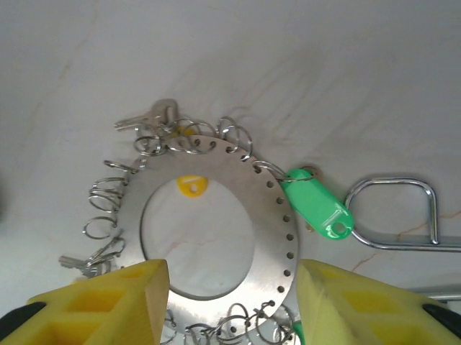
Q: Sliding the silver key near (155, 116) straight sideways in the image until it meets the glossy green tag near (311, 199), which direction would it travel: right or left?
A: right
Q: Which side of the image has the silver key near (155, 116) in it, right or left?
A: left
